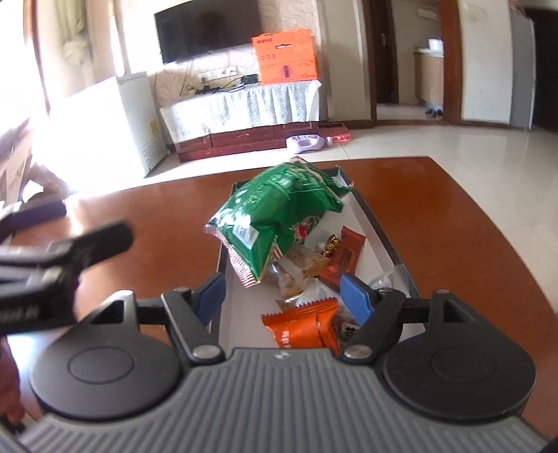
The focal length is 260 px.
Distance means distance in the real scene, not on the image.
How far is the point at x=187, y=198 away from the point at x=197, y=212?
Approximately 7cm

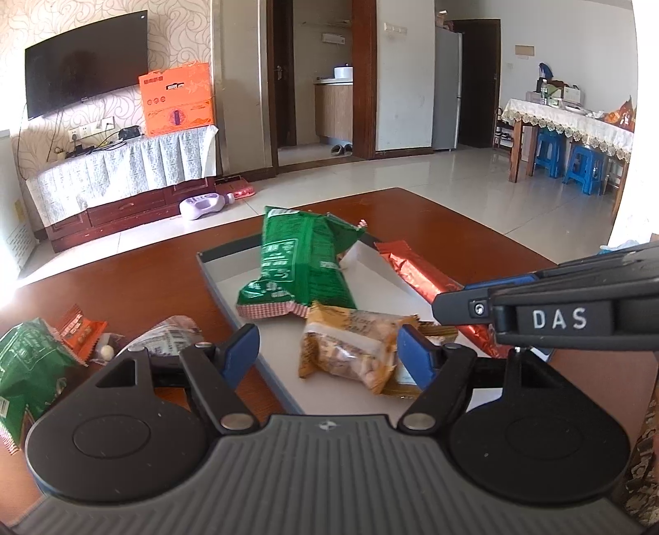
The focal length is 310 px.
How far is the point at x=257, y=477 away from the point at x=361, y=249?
Approximately 33cm

